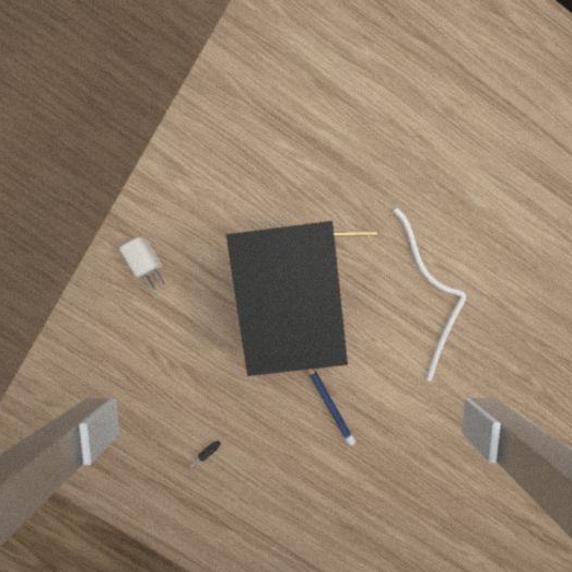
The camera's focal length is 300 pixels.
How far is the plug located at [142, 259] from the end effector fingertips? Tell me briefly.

About 28.6 cm.

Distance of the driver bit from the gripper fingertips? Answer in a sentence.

The gap is 26.6 cm.

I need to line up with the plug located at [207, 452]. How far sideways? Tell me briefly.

Probably 10.3 cm to the left.

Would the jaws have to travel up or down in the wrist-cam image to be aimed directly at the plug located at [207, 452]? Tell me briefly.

Down, in its own frame.

